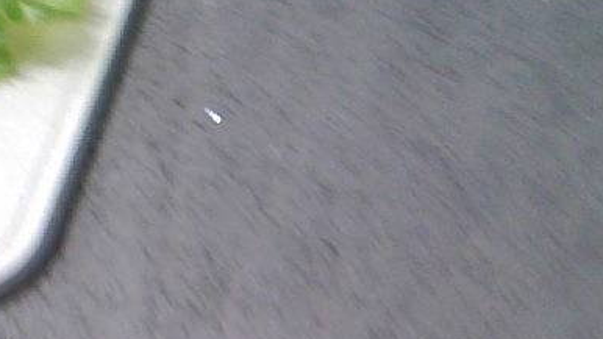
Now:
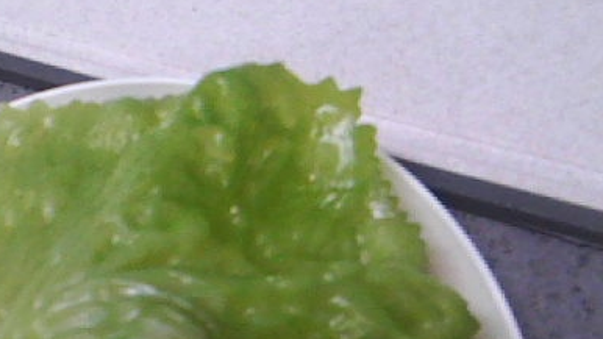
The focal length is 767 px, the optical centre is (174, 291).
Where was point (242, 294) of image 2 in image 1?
out of view
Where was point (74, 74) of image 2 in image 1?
out of view
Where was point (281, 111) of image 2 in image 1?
out of view
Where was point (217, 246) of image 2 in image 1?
out of view
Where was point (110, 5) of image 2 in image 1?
out of view
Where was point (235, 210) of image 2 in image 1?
out of view
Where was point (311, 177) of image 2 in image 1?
out of view
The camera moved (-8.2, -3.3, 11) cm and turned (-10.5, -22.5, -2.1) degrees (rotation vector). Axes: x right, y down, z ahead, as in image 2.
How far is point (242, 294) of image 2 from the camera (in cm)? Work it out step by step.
Same point in image 1: out of view, so can't triangulate
Depth by eye ≈ 12.2 cm
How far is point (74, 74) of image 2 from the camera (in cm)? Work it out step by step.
Same point in image 1: out of view, so can't triangulate
Depth by eye ≈ 22.6 cm
